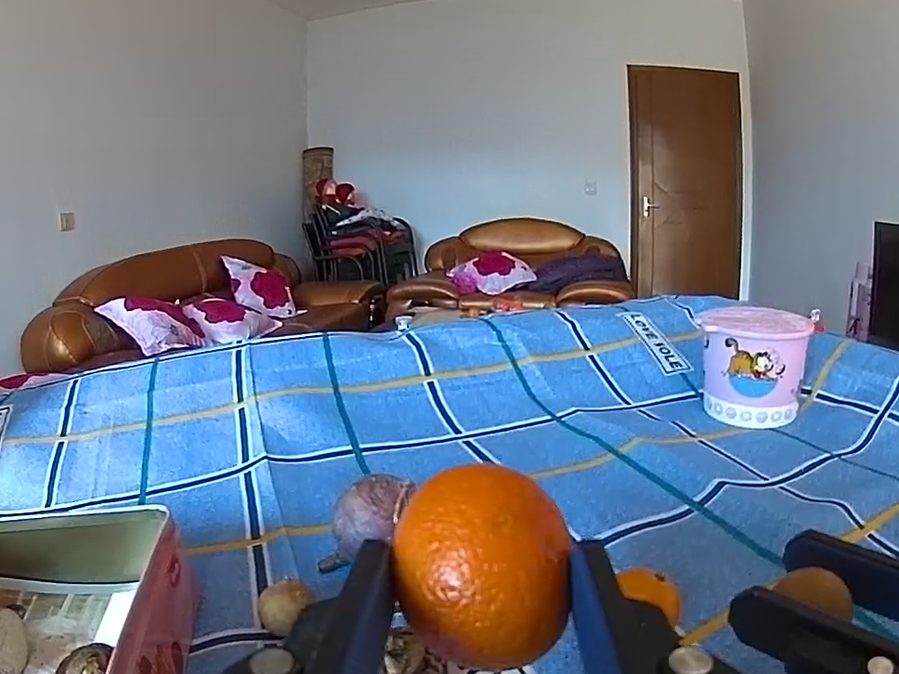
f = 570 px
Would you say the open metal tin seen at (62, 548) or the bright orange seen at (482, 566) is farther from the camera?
open metal tin
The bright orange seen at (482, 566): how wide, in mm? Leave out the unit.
36
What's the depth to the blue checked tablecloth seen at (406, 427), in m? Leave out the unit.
0.416
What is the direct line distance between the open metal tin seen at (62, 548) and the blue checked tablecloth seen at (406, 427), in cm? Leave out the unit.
25.4
